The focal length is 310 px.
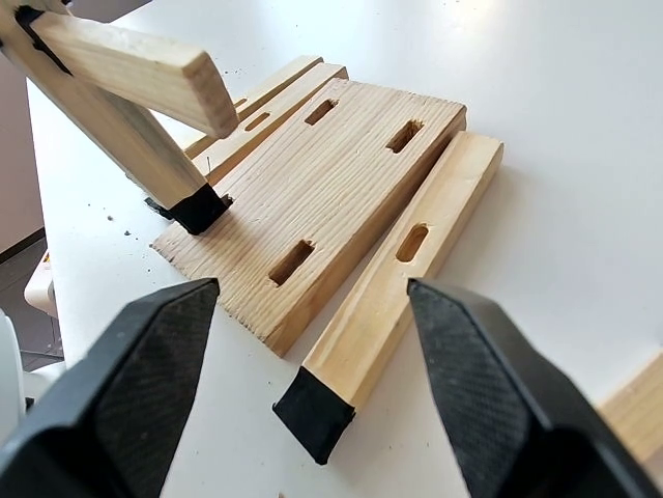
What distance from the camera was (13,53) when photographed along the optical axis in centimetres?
13.2

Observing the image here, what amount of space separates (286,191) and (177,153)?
6.8 cm

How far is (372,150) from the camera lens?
8.54 inches

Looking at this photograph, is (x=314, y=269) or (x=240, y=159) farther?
(x=240, y=159)

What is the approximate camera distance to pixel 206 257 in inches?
7.80

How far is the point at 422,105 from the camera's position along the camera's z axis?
229mm

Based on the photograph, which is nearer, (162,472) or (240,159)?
(162,472)

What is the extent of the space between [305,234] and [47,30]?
0.144 meters

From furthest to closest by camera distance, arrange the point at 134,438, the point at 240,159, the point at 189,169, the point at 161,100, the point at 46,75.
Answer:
the point at 240,159
the point at 189,169
the point at 46,75
the point at 161,100
the point at 134,438

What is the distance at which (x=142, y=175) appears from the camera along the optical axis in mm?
179

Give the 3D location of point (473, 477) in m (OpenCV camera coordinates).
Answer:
(0.031, 0.044, 0.066)

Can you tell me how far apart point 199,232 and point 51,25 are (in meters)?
0.119

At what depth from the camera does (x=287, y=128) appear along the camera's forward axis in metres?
0.253

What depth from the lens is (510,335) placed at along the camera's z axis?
0.207 ft

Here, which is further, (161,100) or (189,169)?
(189,169)

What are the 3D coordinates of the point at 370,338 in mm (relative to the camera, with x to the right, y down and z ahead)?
(22, 34, 152)

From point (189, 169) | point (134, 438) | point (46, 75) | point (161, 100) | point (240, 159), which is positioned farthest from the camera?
point (240, 159)

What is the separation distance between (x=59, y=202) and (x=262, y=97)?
0.240 metres

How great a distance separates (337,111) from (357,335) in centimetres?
18.6

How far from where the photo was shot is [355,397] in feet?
0.459

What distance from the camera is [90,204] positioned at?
0.311 metres

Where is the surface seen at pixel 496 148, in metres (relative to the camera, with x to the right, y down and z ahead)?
(0.106, -0.074, 0.196)
